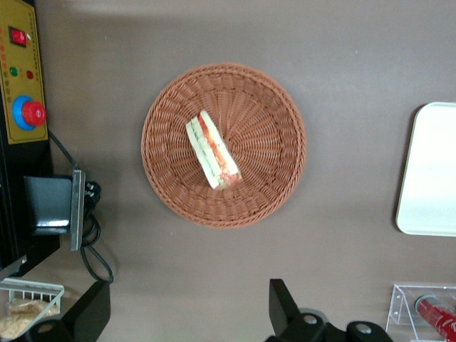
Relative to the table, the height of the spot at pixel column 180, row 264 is 0.0 cm.
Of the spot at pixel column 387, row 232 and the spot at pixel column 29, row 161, the spot at pixel column 387, row 232 is lower.
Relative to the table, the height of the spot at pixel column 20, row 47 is 5.5 cm.
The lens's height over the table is 54.8 cm.
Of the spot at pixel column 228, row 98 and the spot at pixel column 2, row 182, the spot at pixel column 228, row 98 is lower.
